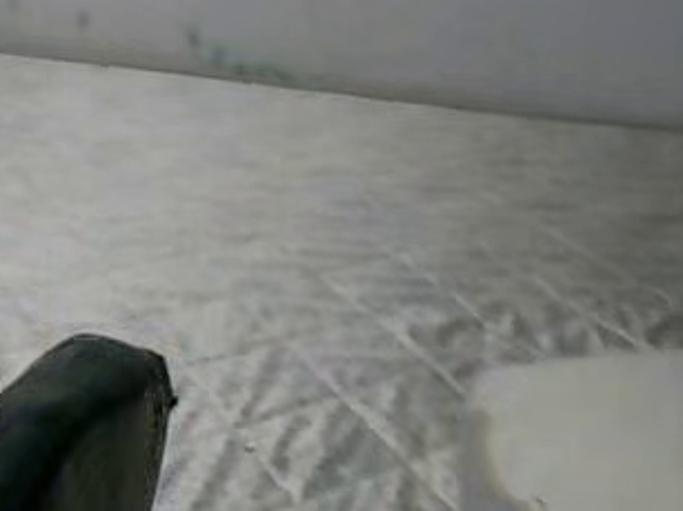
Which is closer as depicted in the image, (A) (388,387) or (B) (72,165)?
(A) (388,387)

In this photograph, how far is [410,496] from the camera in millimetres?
647

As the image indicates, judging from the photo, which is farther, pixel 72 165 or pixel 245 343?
pixel 72 165

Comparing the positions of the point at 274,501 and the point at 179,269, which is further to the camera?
the point at 179,269

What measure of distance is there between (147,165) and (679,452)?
0.822 meters

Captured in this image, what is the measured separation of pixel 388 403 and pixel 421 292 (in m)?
0.177

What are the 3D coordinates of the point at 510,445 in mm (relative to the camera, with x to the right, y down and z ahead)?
(105, 118, 549)

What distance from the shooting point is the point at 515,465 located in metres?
0.526

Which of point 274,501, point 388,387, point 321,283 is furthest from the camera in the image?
point 321,283

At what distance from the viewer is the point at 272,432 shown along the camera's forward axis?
70.4cm

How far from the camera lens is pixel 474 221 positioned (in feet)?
3.360

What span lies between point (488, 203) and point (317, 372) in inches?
15.20

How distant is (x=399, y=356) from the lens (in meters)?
0.794

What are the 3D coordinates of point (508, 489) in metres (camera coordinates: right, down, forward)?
(0.096, 0.136, 0.511)

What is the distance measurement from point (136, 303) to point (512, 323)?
0.353 metres

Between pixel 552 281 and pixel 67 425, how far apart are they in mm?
871

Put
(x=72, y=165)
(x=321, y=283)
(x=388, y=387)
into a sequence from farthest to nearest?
(x=72, y=165)
(x=321, y=283)
(x=388, y=387)

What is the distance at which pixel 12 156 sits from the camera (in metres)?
1.156

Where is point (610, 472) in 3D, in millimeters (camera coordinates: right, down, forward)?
(143, 116, 469)

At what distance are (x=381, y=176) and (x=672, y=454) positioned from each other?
27.63 inches

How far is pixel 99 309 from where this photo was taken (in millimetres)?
852

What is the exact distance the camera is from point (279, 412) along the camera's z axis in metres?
0.726

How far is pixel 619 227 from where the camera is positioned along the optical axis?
1019 mm
